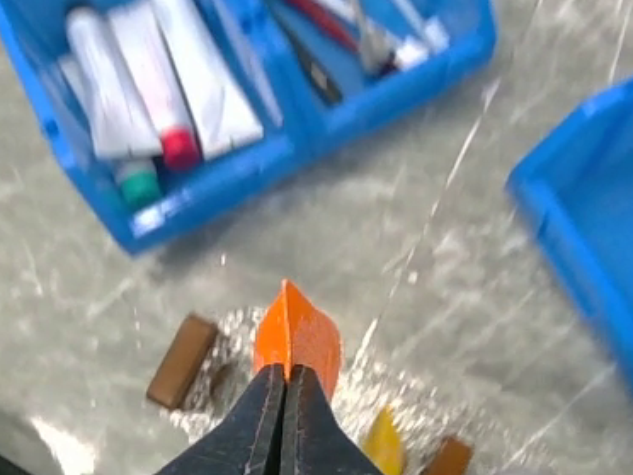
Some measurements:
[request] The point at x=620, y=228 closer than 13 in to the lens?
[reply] no
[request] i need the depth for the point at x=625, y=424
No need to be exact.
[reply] Depth: 45 cm.
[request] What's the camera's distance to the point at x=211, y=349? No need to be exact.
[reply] Somewhere near 42 cm.
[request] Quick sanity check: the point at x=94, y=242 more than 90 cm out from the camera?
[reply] no
